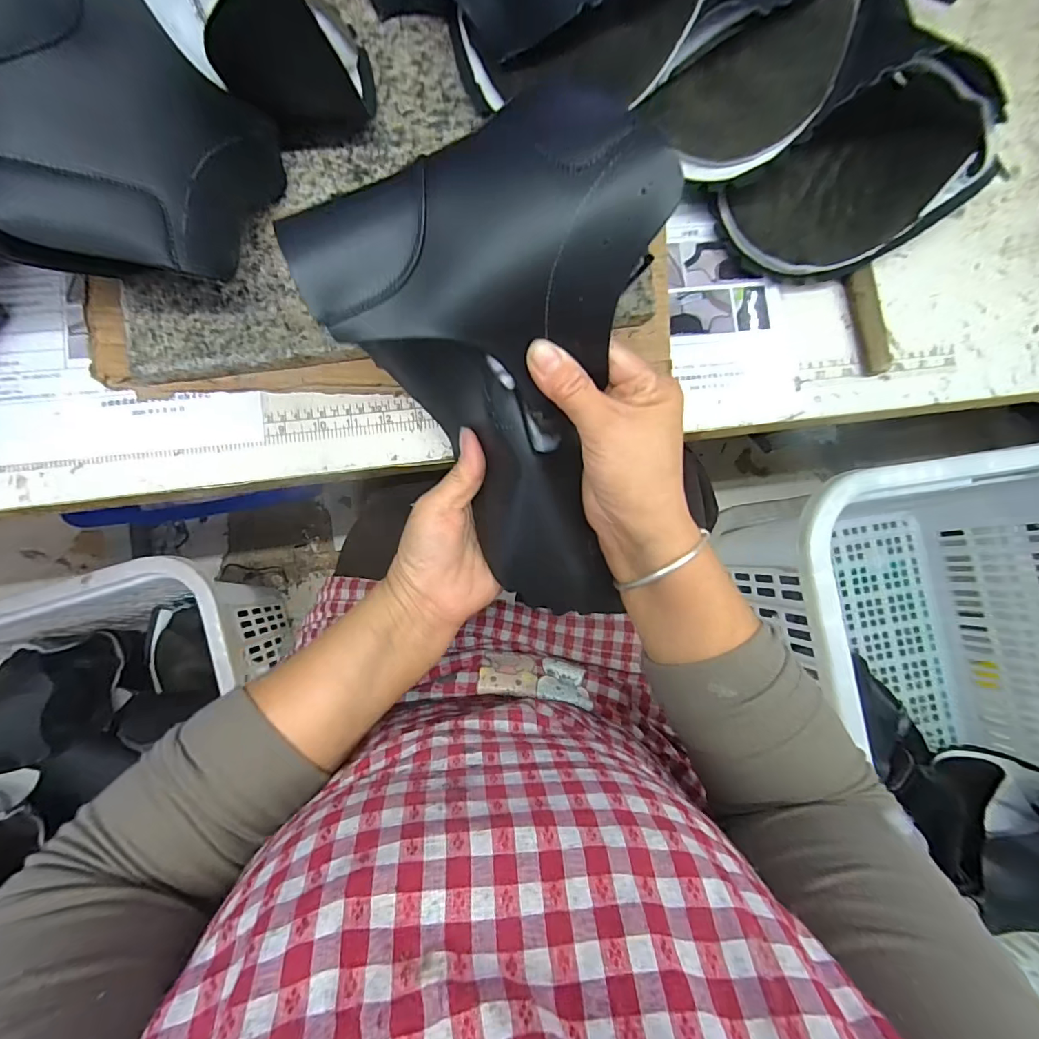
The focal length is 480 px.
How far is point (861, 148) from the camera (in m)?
0.324
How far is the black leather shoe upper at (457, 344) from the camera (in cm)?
26.6
